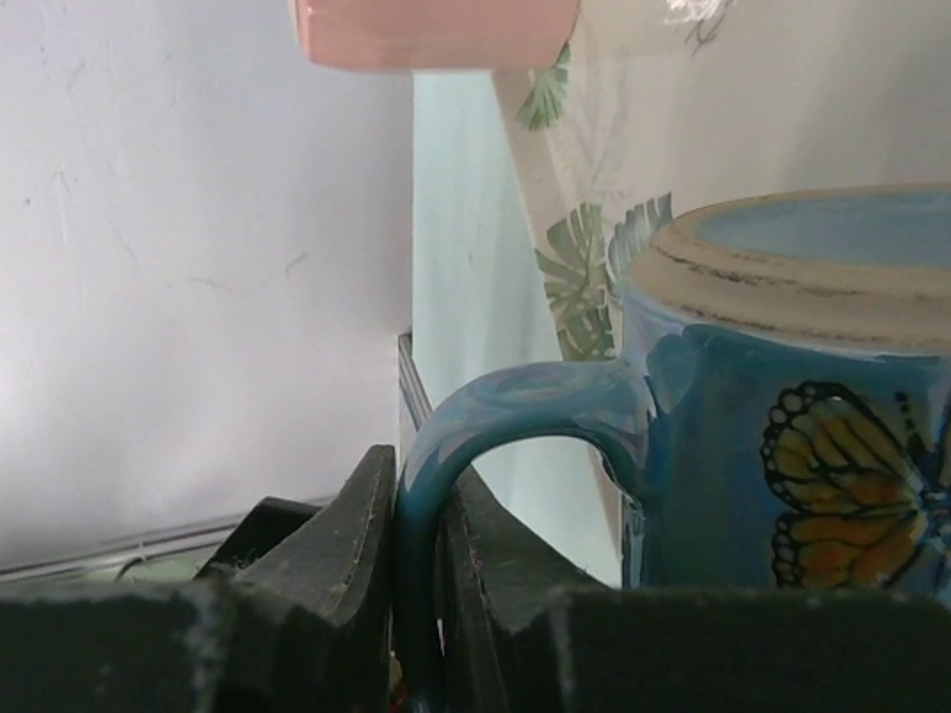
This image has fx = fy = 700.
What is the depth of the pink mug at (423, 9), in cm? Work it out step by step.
True span ~ 11.4 cm
Edges: (292, 9), (576, 9)
Span in pixels = 576 - 292 = 284 px
Depth = focal length * true span / span in pixels = 700 * 11.4 / 284 = 28.1 cm
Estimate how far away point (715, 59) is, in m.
0.203
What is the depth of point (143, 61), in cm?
56.3
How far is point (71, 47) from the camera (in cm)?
54.3
